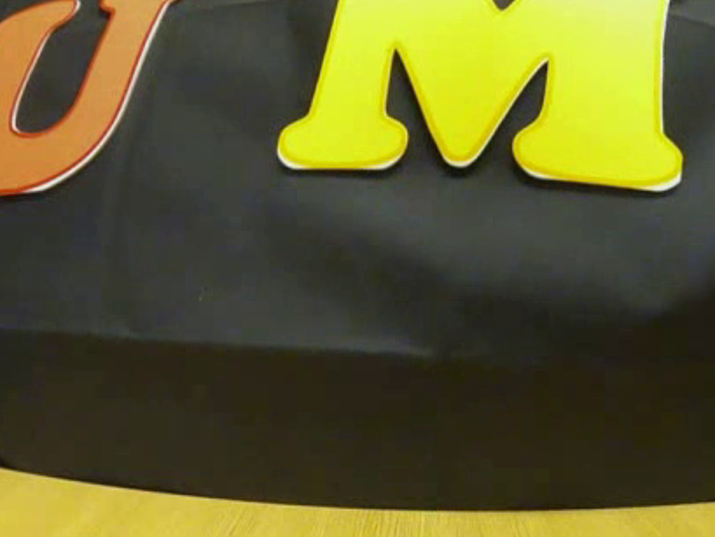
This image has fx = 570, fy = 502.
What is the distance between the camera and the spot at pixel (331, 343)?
433 millimetres
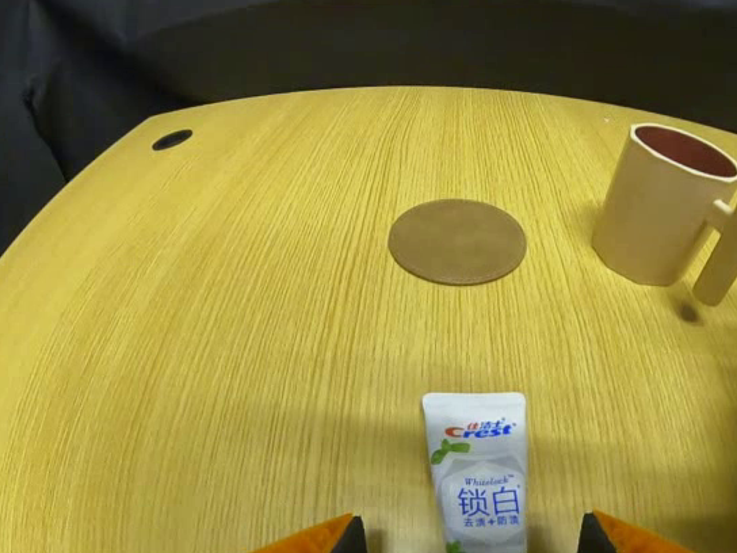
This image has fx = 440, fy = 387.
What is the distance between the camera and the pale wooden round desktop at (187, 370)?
202 millimetres
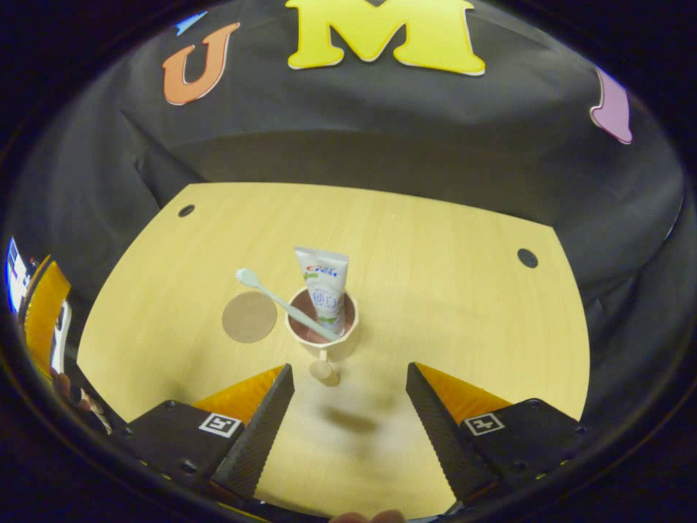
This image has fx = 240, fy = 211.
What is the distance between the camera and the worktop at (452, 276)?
370 millimetres
